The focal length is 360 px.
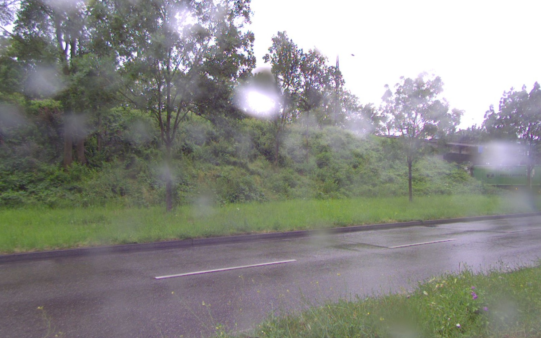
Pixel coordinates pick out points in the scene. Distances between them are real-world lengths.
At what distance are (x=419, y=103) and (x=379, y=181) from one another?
7.39 meters

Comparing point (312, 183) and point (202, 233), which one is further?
point (312, 183)

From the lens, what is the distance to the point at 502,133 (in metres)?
29.7

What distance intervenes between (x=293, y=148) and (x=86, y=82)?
61.5 feet

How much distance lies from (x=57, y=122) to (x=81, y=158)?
11.8 feet

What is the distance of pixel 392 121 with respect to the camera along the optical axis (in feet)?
69.6

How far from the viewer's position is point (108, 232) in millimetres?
8799

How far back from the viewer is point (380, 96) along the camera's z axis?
70.1 ft

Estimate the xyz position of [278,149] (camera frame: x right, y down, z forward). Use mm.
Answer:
(550, -1359, 25652)

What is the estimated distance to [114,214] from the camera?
39.6 feet

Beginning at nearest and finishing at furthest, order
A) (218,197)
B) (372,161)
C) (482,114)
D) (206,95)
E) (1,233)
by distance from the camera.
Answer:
(1,233) < (206,95) < (218,197) < (372,161) < (482,114)

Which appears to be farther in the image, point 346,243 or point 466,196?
point 466,196

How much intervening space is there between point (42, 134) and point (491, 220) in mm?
23039

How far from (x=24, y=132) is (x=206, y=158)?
9458 mm

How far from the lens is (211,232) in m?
10.0

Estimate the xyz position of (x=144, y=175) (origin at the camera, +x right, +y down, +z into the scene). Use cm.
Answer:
(-652, 31, 1816)

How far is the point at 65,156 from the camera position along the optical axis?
54.4ft

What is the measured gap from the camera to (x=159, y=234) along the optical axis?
9.26m

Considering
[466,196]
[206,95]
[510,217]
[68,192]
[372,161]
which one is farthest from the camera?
[372,161]

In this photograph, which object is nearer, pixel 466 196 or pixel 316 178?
pixel 316 178

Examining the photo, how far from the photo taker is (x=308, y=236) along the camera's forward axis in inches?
471

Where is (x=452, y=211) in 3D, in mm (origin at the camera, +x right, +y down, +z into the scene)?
(8454, 1907, 17296)

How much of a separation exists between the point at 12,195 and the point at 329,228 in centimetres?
1168
